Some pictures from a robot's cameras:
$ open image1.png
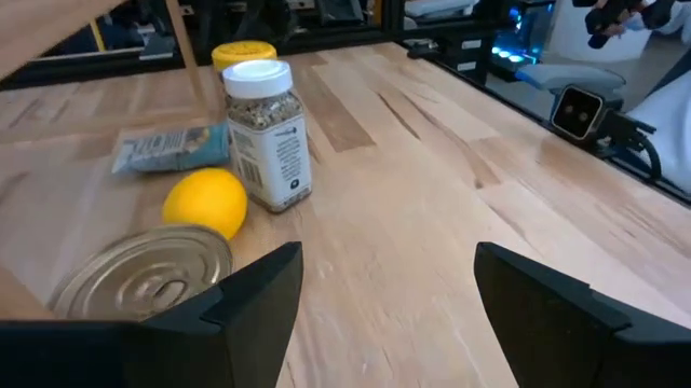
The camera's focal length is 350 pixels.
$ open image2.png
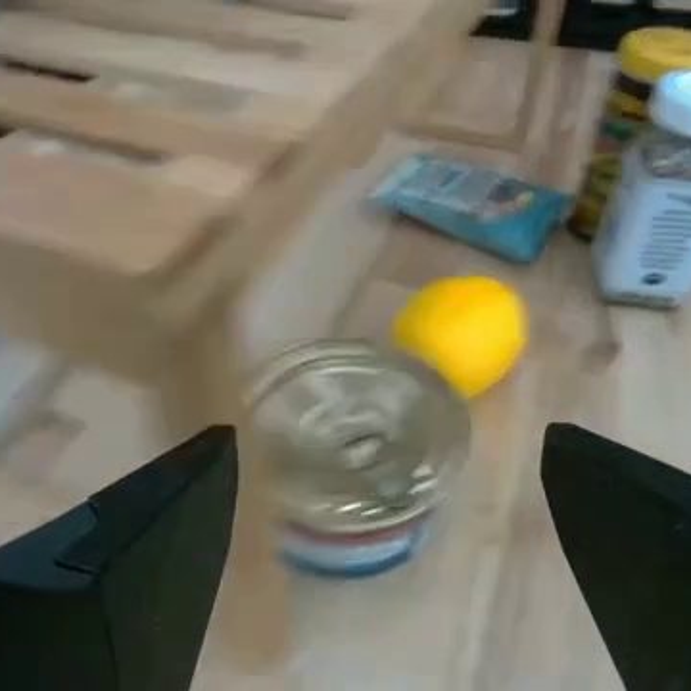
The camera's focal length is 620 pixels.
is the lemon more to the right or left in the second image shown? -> right
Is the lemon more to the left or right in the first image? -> left
